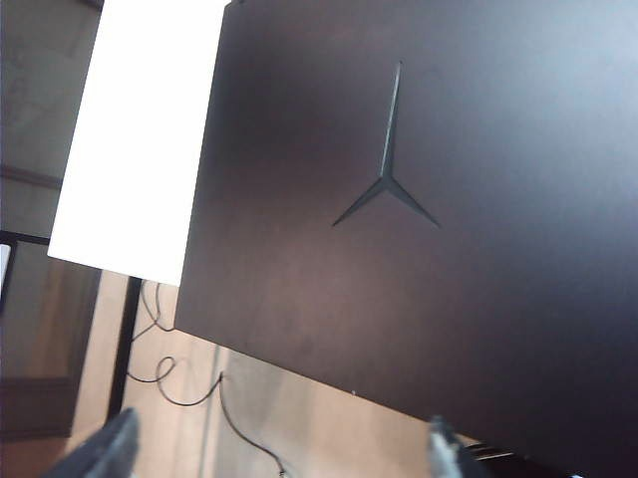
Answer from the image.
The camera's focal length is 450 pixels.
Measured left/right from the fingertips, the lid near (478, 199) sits 6.6 cm right.
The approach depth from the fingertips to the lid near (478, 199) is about 9.4 cm.
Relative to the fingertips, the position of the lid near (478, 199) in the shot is higher.
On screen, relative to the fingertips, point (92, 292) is higher.
